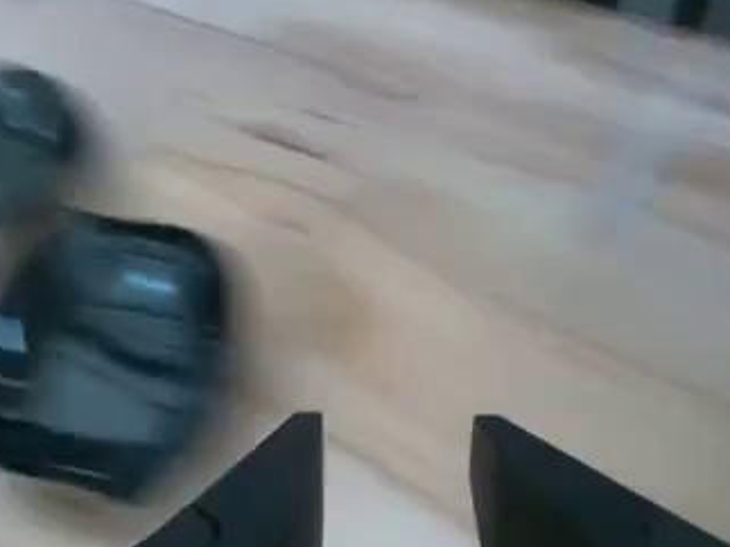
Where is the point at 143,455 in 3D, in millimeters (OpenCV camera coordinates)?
(-57, 47, 184)

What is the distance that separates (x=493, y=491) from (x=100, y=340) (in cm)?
13.8

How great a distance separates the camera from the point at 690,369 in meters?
0.21

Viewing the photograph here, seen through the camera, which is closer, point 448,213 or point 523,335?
point 523,335

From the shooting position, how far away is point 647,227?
253 mm

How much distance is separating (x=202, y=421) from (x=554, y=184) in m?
0.15

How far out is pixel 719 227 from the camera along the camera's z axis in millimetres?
251

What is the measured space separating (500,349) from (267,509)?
159 millimetres

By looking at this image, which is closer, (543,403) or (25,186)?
(543,403)

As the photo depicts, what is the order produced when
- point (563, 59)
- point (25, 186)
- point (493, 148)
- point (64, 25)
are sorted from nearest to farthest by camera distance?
point (25, 186)
point (493, 148)
point (563, 59)
point (64, 25)

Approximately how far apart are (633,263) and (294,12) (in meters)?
0.21

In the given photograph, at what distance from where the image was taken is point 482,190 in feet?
0.88

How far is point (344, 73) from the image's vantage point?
32.3 cm

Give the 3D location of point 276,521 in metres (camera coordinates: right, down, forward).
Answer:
(-0.009, 0.024, 0.069)

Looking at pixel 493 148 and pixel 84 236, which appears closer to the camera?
pixel 84 236

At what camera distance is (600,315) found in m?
0.23

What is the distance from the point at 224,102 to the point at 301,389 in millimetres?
150

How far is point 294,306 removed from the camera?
0.781 ft

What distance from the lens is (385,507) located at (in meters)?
0.19

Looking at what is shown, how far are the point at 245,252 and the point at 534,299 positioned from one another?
98 millimetres

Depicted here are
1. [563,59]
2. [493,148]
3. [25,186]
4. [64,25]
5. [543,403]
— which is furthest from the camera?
[64,25]

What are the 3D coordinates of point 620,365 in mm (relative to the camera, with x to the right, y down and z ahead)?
(74, 27, 217)

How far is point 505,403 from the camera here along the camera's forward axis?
21.1 cm
